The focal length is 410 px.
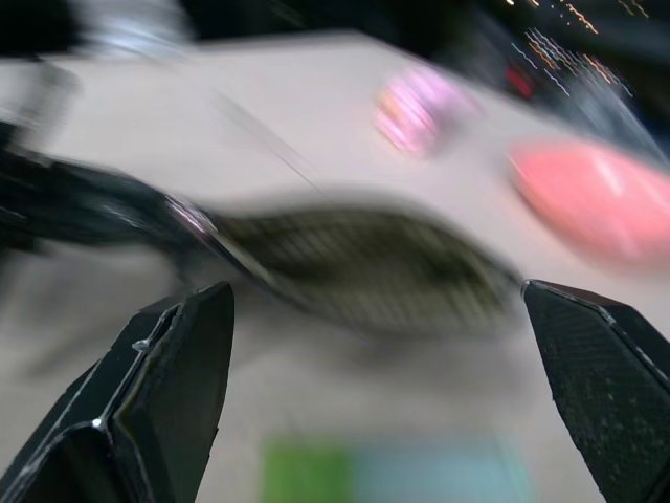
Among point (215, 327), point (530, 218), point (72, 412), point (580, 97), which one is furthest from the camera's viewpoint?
point (580, 97)

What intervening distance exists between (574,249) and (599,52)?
0.740 m

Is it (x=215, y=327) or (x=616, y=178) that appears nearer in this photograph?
(x=215, y=327)

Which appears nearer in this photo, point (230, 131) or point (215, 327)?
point (215, 327)

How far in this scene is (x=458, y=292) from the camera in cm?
20.2

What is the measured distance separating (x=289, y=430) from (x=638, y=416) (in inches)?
5.43

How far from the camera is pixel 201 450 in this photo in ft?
0.241

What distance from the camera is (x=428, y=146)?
0.405 meters

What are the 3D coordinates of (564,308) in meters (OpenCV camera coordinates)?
(0.048, 0.011, 0.082)

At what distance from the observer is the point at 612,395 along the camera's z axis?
0.225 feet

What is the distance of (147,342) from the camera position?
0.216ft

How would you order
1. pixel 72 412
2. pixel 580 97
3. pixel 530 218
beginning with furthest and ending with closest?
pixel 580 97, pixel 530 218, pixel 72 412

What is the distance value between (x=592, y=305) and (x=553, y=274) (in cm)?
23.3

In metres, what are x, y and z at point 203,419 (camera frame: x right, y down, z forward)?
(-0.023, 0.031, 0.075)

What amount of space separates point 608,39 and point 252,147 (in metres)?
0.839

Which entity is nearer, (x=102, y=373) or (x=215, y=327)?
(x=102, y=373)

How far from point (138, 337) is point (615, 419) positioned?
8.1 centimetres

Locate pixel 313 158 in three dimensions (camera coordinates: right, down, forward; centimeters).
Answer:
(-1.4, -8.3, 36.4)

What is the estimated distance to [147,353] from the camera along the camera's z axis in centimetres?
6.4

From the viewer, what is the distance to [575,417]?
0.080 m

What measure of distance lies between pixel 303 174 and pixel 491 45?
2.413 ft

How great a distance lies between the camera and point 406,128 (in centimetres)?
42.4

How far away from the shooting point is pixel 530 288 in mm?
96
